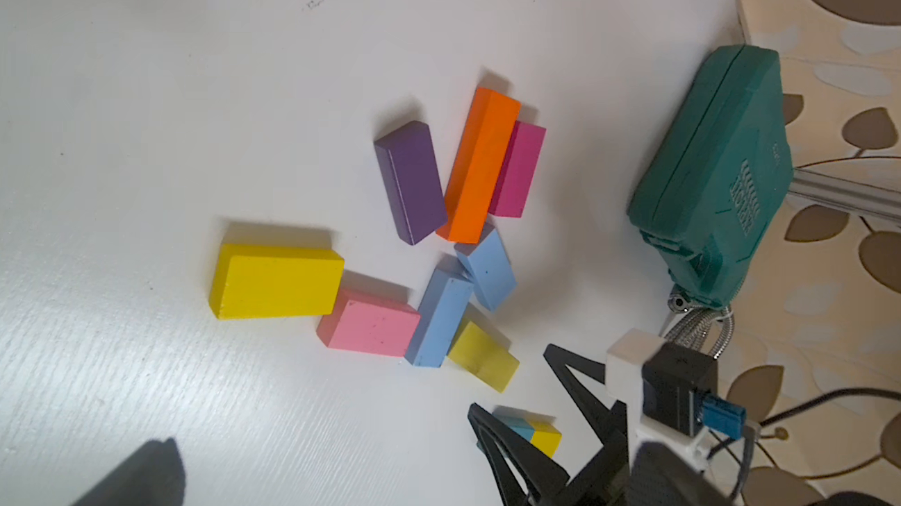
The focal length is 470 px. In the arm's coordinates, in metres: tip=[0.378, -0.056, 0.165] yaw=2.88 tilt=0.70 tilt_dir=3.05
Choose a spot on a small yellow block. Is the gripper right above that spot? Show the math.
Small yellow block: pixel (266, 280)
Spot straight below the gripper: (189, 227)
Offset right in the image ≈ 0.026 m
Offset up in the image ≈ -0.027 m
Image right, in the arm's axes = (cos(yaw), sin(yaw)) = (cos(2.88), sin(2.88)) = (-0.966, 0.259)
Image up, in the arm's axes = (-sin(yaw), cos(yaw)) = (-0.259, -0.966)
Move = offset right × image right + offset up × image up = 0.026 × (-0.966, 0.259) + (-0.027) × (-0.259, -0.966) = (-0.018, 0.033) m
Goal = tip + move = (0.378, -0.056) + (-0.018, 0.033) = (0.360, -0.023) m
Distance to move = √((-0.018)² + 0.033²) = 0.038 m
Lined up (within 0.02 m)? 0.038 ≥ 0.02, so no
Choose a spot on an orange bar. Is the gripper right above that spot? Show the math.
Orange bar: pixel (493, 112)
Spot straight below the gripper: (189, 227)
Offset right in the image ≈ 0.170 m
Offset up in the image ≈ 0.029 m
Image right, in the arm's axes = (cos(yaw), sin(yaw)) = (cos(2.88), sin(2.88)) = (-0.966, 0.259)
Image up, in the arm's axes = (-sin(yaw), cos(yaw)) = (-0.259, -0.966)
Move = offset right × image right + offset up × image up = 0.170 × (-0.966, 0.259) + 0.029 × (-0.259, -0.966) = (-0.172, 0.016) m
Goal = tip + move = (0.378, -0.056) + (-0.172, 0.016) = (0.206, -0.040) m
Distance to move = √((-0.172)² + 0.016²) = 0.173 m
Lined up (within 0.02 m)? 0.173 ≥ 0.02, so no
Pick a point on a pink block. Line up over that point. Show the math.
Pink block: pixel (373, 323)
Spot straight below the gripper: (189, 227)
Offset right in the image ≈ 0.084 m
Offset up in the image ≈ -0.075 m
Image right, in the arm's axes = (cos(yaw), sin(yaw)) = (cos(2.88), sin(2.88)) = (-0.966, 0.259)
Image up, in the arm's axes = (-sin(yaw), cos(yaw)) = (-0.259, -0.966)
Move = offset right × image right + offset up × image up = 0.084 × (-0.966, 0.259) + (-0.075) × (-0.259, -0.966) = (-0.062, 0.094) m
Goal = tip + move = (0.378, -0.056) + (-0.062, 0.094) = (0.316, 0.038) m
Distance to move = √((-0.062)² + 0.094²) = 0.113 m
Lined up to begin with (within 0.02 m)? 0.113 ≥ 0.02, so no
